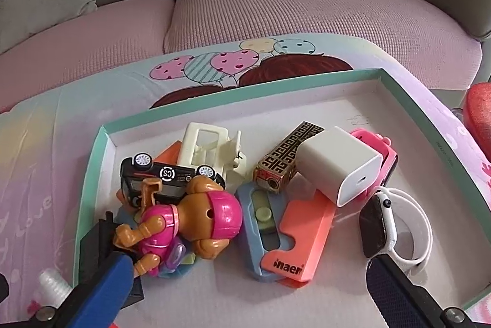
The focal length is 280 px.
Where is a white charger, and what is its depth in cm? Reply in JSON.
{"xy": [338, 164], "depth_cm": 16.0}
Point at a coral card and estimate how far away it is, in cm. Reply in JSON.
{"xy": [299, 238], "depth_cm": 16.6}
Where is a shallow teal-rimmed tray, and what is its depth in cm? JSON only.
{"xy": [242, 105], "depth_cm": 26.0}
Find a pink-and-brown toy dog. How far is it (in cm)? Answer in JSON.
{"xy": [193, 224], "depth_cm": 15.5}
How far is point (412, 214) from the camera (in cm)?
17.3
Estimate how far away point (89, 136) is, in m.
0.277
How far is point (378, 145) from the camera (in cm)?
21.7
